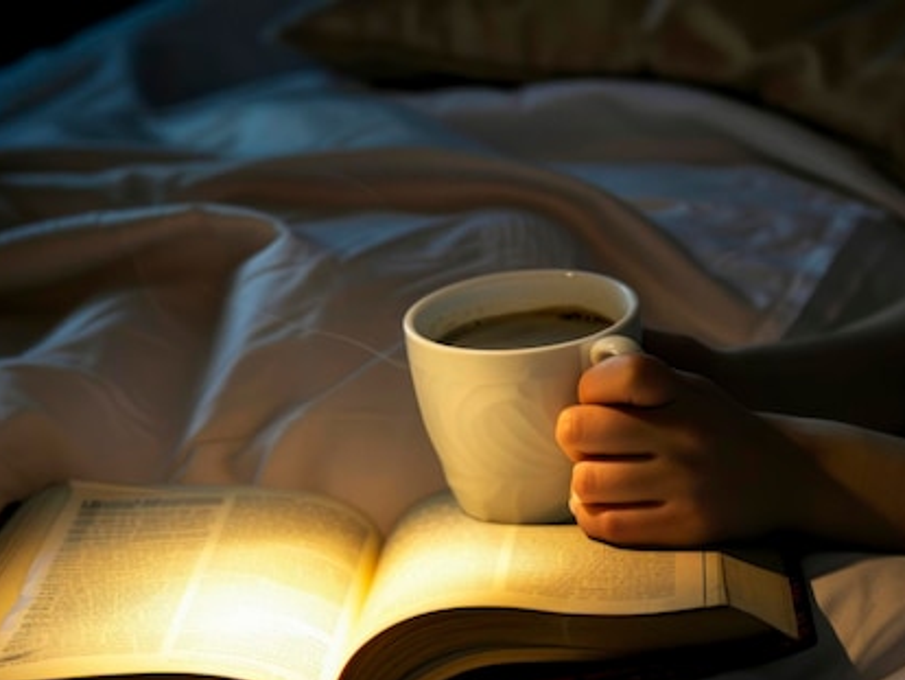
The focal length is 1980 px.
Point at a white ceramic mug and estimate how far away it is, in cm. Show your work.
Position in the image: (512, 381)
Edges: (471, 512), (547, 270)
Apparent size = √((547 − 471)² + (512 − 270)²) = 254 px
Actual size ≈ 9.8 cm
Depth = focal length × actual size ÷ apparent size = 1980 × 9.8 ÷ 254 = 76.4 cm
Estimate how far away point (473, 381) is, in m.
0.743
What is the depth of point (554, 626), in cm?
71.1
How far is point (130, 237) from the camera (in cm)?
97.2
